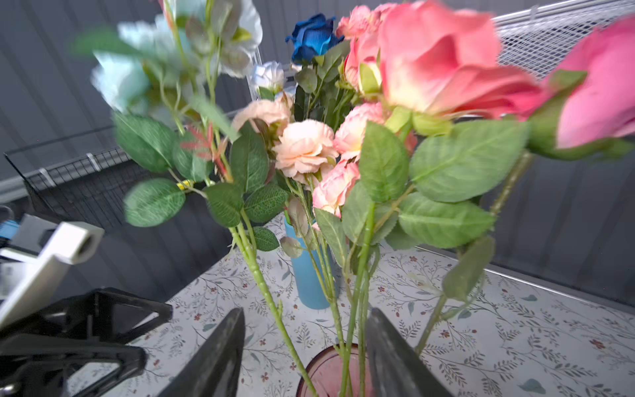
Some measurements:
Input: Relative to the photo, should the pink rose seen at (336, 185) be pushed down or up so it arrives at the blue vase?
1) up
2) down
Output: 2)
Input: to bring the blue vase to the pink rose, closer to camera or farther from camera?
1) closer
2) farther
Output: 1)
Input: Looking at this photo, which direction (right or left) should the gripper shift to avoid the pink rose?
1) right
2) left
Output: 2)
